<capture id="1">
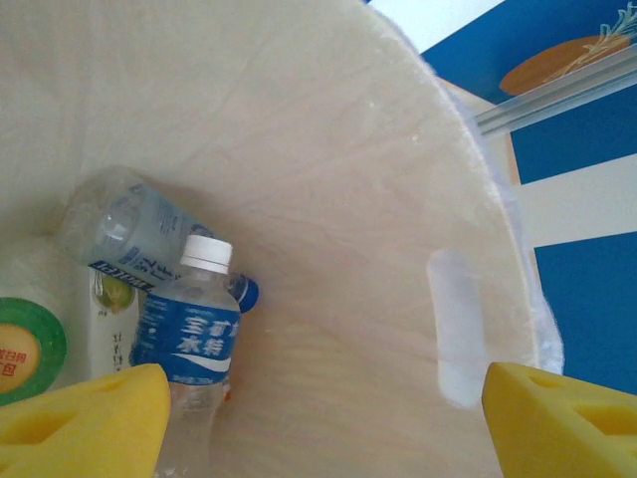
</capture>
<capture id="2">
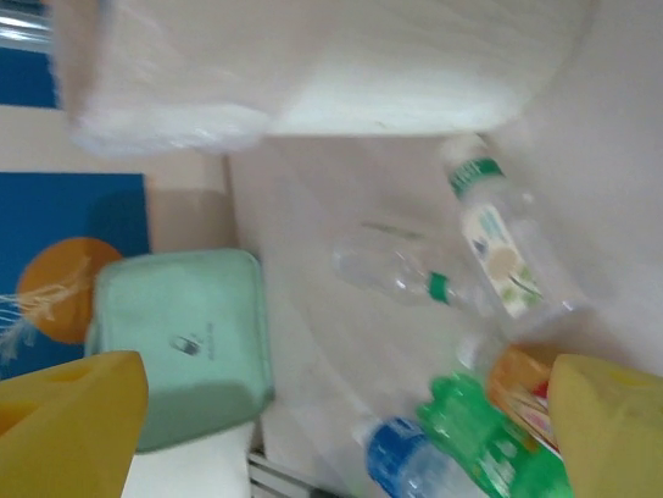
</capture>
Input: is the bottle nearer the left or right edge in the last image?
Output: right
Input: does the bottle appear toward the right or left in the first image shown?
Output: left
